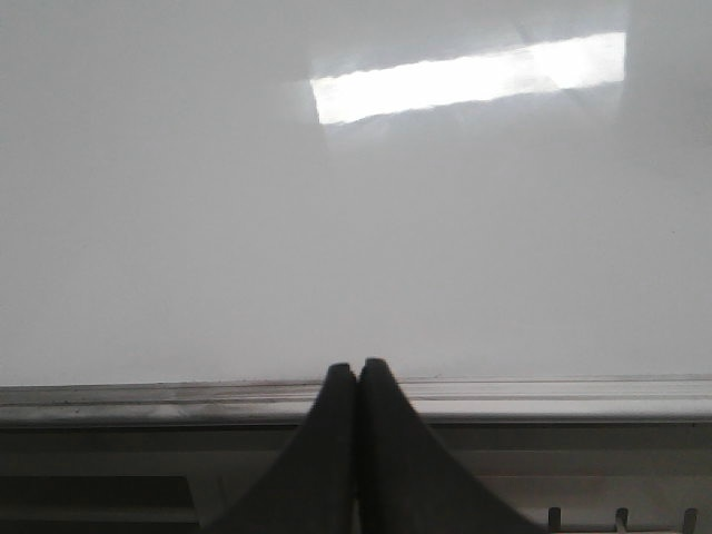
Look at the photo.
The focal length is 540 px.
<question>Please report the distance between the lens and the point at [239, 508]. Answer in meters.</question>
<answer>0.066 meters</answer>
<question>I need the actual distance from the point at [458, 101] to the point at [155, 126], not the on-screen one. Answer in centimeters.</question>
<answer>16.6 centimeters</answer>
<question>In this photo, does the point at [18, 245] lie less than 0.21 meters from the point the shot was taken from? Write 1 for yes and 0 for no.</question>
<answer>0</answer>
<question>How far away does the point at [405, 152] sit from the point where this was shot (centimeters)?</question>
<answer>28.2 centimeters</answer>
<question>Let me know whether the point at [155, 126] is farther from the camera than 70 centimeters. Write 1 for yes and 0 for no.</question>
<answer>0</answer>
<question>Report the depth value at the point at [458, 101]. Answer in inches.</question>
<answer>11.0 inches</answer>
